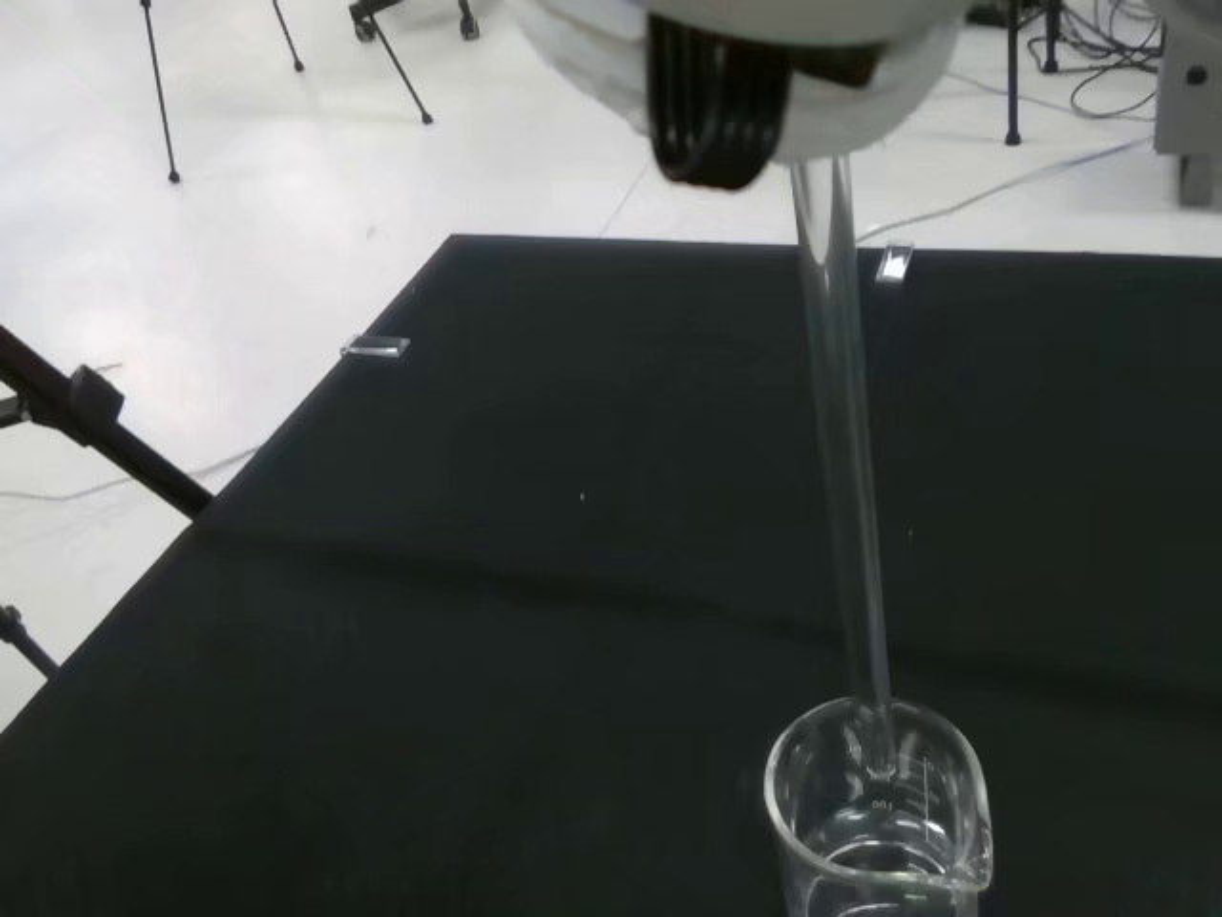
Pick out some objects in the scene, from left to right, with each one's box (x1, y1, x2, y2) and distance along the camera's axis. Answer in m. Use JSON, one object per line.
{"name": "black tripod", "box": [0, 325, 212, 676], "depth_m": 0.664}
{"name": "clear glass beaker", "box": [766, 699, 993, 917], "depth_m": 0.423}

